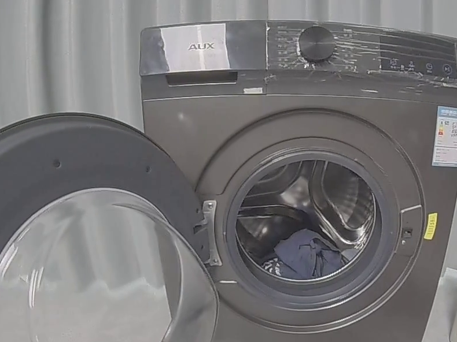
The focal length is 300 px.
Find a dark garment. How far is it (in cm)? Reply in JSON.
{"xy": [304, 255], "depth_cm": 72.5}
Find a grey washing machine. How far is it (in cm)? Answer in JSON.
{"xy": [258, 243], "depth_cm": 87.2}
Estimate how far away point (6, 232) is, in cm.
22.2
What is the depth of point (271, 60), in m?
0.443
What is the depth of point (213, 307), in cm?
40.5
